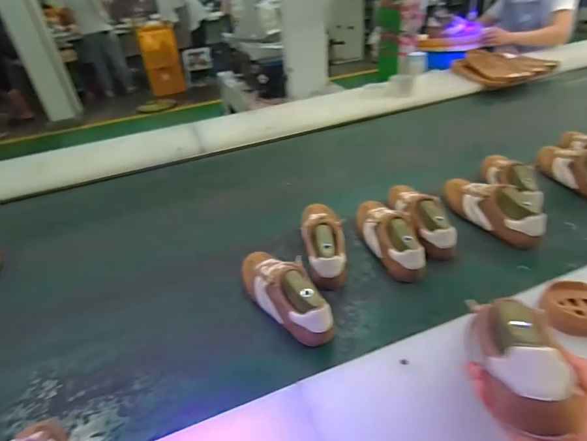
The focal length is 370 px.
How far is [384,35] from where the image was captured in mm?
1796

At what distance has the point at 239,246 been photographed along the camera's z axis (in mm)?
832

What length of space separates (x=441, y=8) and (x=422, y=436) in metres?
2.091

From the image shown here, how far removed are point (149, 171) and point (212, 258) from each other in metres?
0.387

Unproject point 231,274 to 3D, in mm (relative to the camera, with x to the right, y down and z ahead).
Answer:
(-136, 117, 800)

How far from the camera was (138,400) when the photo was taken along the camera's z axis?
0.525m

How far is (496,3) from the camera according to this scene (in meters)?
2.024

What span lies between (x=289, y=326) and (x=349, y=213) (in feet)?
1.310

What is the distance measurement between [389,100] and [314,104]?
0.925ft

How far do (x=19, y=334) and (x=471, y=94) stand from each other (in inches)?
63.45

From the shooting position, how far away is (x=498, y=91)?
145.0cm

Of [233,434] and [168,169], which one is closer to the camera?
[233,434]

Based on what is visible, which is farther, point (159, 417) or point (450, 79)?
point (450, 79)

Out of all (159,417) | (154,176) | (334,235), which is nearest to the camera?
(159,417)

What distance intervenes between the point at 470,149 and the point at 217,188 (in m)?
0.844

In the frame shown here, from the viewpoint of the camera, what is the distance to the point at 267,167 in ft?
3.340

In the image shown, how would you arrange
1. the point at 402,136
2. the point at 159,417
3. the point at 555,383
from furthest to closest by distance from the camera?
the point at 402,136, the point at 159,417, the point at 555,383

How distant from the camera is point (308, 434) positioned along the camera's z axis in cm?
42.1

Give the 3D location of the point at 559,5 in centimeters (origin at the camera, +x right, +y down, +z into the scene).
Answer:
(128.4, -103.5, 176.9)

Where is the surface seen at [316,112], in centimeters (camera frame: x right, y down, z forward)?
(8.6, -40.3, 136.9)

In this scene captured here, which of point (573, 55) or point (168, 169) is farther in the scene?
point (573, 55)

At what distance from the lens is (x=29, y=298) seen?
0.780 meters

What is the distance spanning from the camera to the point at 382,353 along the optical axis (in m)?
0.498
